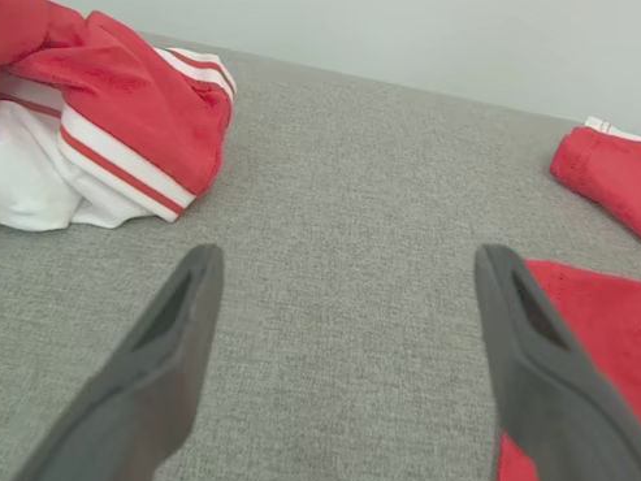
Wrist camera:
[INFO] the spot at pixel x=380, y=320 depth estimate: 23.4 cm
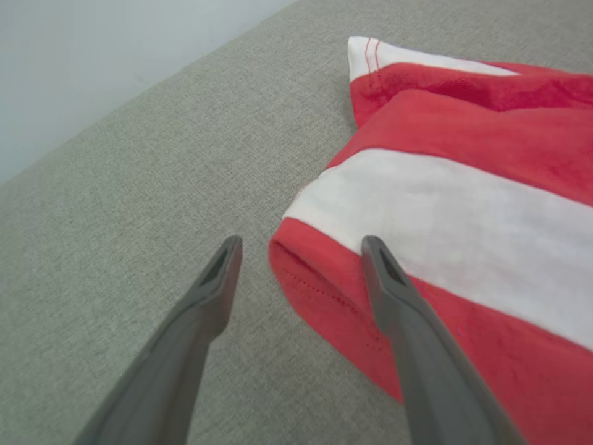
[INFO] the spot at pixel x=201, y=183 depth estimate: 16.1 cm
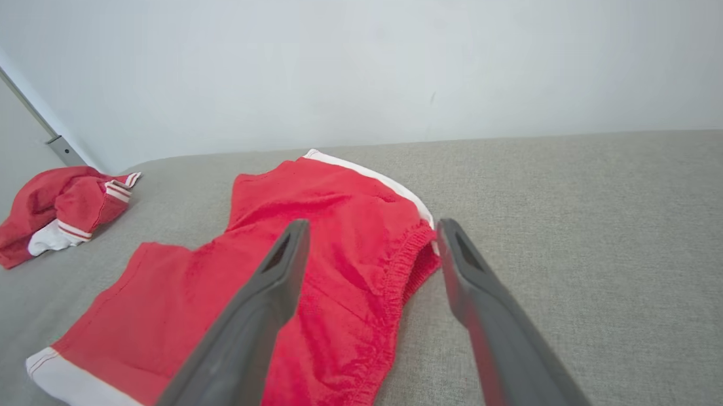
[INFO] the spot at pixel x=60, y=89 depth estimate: 80.6 cm
